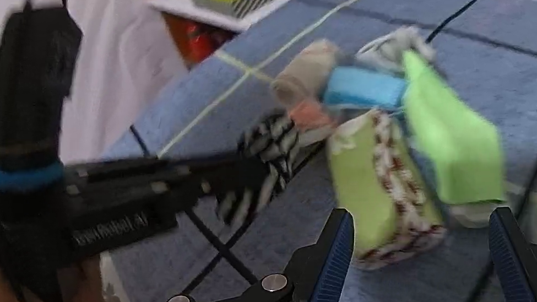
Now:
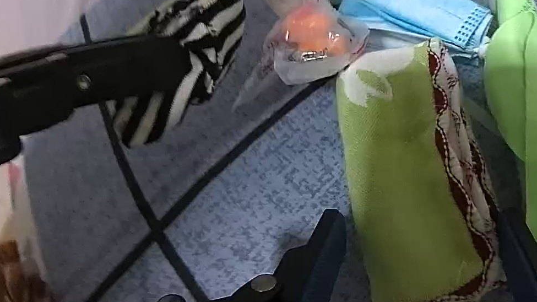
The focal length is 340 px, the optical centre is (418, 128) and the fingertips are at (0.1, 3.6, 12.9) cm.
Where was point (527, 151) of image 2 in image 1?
[435, 157]
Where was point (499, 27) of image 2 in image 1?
[408, 90]
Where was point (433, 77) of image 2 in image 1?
[378, 128]
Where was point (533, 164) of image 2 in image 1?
[440, 164]
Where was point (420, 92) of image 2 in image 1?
[369, 140]
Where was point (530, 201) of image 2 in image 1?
[439, 182]
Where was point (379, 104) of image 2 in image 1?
[347, 151]
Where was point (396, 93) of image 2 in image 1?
[356, 143]
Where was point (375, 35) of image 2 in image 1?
[346, 112]
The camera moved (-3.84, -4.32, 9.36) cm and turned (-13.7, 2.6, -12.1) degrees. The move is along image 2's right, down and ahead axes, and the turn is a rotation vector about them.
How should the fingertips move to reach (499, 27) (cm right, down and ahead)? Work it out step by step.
Same point in image 1: (408, 90)
Lens distortion: small
With the camera's turn undone = (408, 90) rotated by (13.7, -2.6, 12.1) degrees = (409, 1)
Shift in x = 409 − 499 = -90 px
Pixels from centre = 409 − 418 = -9 px
Depth = (focal length × move right − pixels from centre × move ahead) / shift = (340 × (-3.84) − (-9) × 9.36) / (-90) = (-1305.6 − (-84.24)) / (-90) = -1221.36 / (-90) = 13.6 cm
Right of the camera ≈ 3.5 cm
Down from the camera ≈ -4.3 cm
Offset = (right, down, depth) − fingertips = (3.5, -4.3, 13.6) − (0.1, 3.6, 12.9) = (3.4, -7.9, 0.7) cm
Between the fingers? no
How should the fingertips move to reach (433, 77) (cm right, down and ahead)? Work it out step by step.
Same point in image 1: (378, 128)
Lens distortion: small
With the camera's turn undone = (378, 128) rotated by (13.7, -2.6, 12.1) degrees = (370, 35)
Shift in x = 370 − 433 = -63 px
Pixels from centre = 370 − 418 = -48 px
Depth = (focal length × move right − pixels from centre × move ahead) / shift = (340 × (-3.84) − (-48) × 9.36) / (-63) = (-1305.6 − (-449.28)) / (-63) = -856.32 / (-63) = 13.6 cm
Right of the camera = (x − centre x) × depth / focal length = (433 − 418) × 13.6 / 340 = 0.6 cm
Down from the camera = (y − centre y) × depth / focal length = (77 − 128) × 13.6 / 340 = -2.0 cm
Offset = (right, down, depth) − fingertips = (0.6, -2.0, 13.6) − (0.1, 3.6, 12.9) = (0.5, -5.6, 0.7) cm
Between the fingers? no
